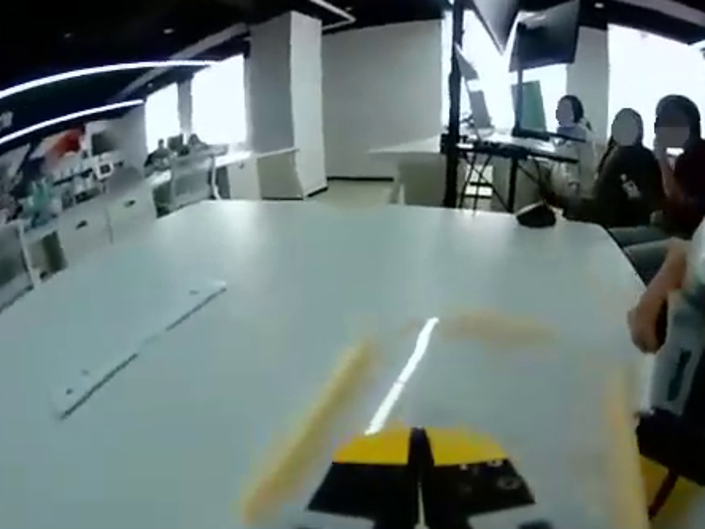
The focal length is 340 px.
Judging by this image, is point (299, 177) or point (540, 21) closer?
point (540, 21)

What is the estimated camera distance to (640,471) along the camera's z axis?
5.00 inches

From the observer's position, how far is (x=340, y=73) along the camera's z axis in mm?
4685

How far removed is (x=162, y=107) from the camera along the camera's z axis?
17.406ft

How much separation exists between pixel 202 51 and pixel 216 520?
20.316 feet

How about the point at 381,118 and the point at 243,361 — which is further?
the point at 381,118

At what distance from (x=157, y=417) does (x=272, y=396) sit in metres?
0.113

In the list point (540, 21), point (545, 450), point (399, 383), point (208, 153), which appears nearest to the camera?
point (545, 450)

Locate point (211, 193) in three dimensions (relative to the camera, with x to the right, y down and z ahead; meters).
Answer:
(-1.190, -0.586, 2.580)

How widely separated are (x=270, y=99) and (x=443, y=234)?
168.20 inches

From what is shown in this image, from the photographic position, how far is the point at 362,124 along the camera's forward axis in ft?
15.920

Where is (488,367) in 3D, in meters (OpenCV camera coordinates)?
(0.115, 0.090, 0.262)

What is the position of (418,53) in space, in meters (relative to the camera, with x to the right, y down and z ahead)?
(0.827, -3.117, 4.150)

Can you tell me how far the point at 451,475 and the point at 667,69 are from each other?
18.226 ft

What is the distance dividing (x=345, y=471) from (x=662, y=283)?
0.195m

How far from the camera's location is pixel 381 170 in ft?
16.438

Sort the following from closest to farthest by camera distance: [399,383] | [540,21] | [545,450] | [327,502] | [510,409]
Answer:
[327,502] < [545,450] < [510,409] < [399,383] < [540,21]

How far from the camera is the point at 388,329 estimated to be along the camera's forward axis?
13.12 inches

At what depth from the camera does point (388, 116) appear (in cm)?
466.6

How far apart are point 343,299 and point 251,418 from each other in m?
0.192

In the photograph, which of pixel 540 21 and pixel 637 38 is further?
pixel 637 38

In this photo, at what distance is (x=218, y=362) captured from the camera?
0.306 m

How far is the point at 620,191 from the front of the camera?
1.243m
